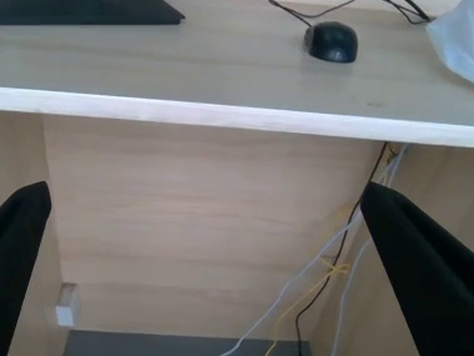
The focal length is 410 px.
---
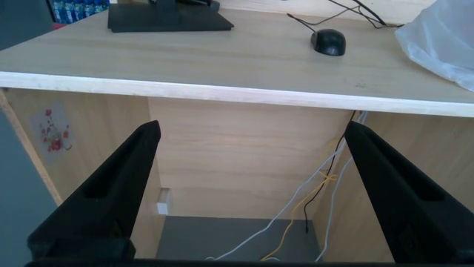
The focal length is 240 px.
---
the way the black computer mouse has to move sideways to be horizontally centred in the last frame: left.
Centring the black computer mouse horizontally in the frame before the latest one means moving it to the left.
